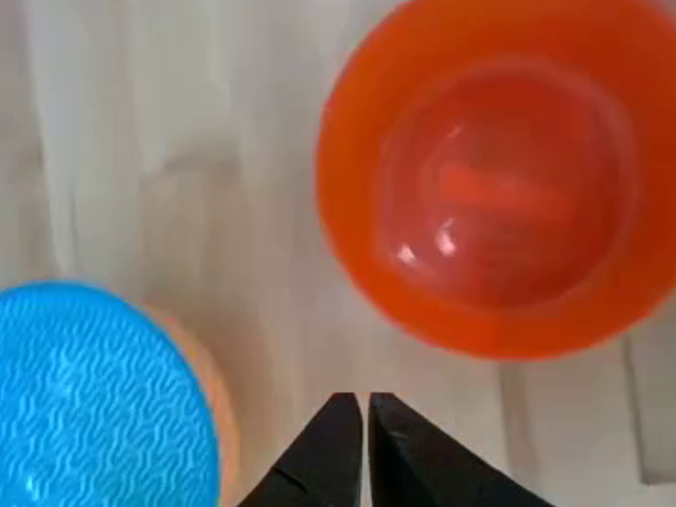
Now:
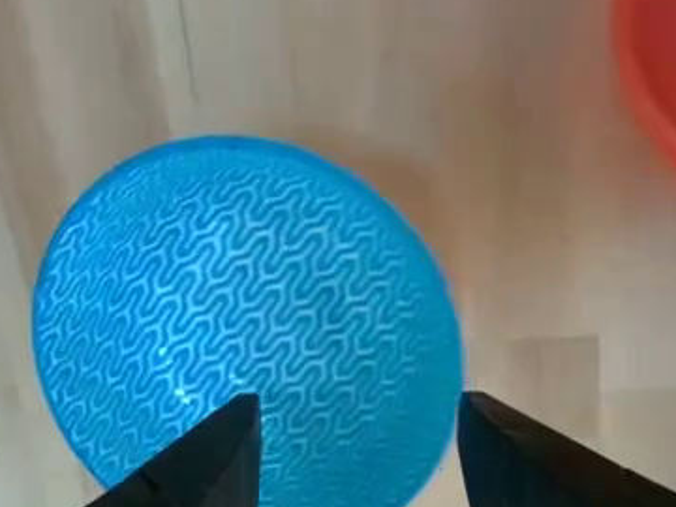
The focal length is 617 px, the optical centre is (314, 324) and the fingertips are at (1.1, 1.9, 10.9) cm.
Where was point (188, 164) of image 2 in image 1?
[41, 302]
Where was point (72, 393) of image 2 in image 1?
out of view
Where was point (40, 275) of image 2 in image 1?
out of view
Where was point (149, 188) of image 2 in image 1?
[10, 319]
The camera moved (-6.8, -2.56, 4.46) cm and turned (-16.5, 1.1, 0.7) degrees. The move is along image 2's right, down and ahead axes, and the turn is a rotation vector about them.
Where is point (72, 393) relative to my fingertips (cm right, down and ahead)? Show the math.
In image 1: out of view, so can't triangulate
Depth ≈ 16.7 cm
Right of the camera = (x - centre x) · depth / focal length = (72 - 314) · 16.7 / 617 = -6.6 cm
Down from the camera = (y - centre y) · depth / focal length = (393 - 324) · 16.7 / 617 = 1.9 cm
From the fingertips = (right, down, depth) - fingertips = (-6.6, 1.9, 16.7) - (1.1, 1.9, 10.9) = (-7.7, 0.0, 5.8) cm
Is that point where the fingertips would close? no
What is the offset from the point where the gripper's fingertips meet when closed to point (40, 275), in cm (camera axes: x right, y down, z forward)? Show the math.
In image 1: out of view, so can't triangulate
Depth ≈ 16.1 cm
Right of the camera = (x - centre x) · depth / focal length = (40 - 314) · 16.1 / 617 = -7.1 cm
Down from the camera = (y - centre y) · depth / focal length = (275 - 324) · 16.1 / 617 = -1.3 cm
From the fingertips = (right, down, depth) - fingertips = (-7.1, -1.3, 16.1) - (1.1, 1.9, 10.9) = (-8.2, -3.2, 5.2) cm
Is that point where the fingertips would close? no
